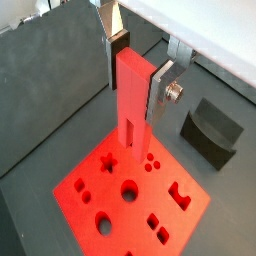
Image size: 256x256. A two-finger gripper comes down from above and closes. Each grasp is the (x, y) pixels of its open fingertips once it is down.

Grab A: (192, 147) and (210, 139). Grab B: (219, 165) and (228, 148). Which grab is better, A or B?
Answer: A

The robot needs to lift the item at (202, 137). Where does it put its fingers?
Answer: [[179, 131], [200, 124]]

